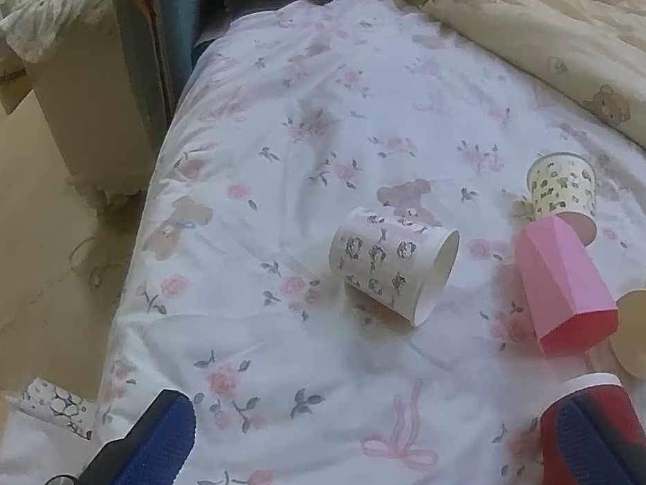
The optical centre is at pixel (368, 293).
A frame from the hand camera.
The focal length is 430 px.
Using a camera-centered coordinate system with x right, y down, z forward, where is the floral-print cup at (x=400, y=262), in cm?
(1.6, -0.7, 26.7)
